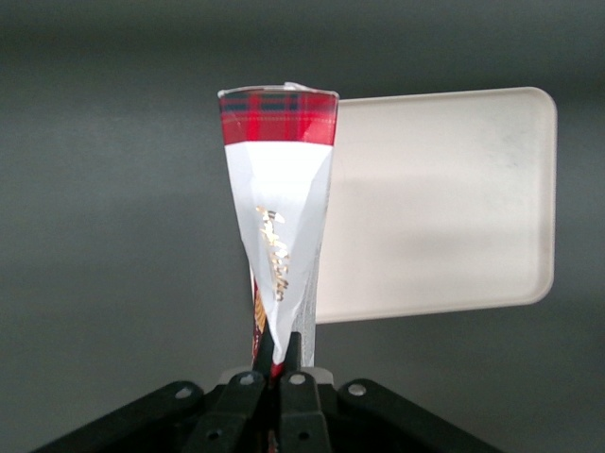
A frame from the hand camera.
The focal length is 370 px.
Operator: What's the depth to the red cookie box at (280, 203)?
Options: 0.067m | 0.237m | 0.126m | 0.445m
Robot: 0.126m
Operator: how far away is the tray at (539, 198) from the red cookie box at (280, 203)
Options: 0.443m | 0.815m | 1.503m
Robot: 0.443m
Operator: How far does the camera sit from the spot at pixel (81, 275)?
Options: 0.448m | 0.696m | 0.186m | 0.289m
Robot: 0.448m
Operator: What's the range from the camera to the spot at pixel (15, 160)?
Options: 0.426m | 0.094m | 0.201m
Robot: 0.426m
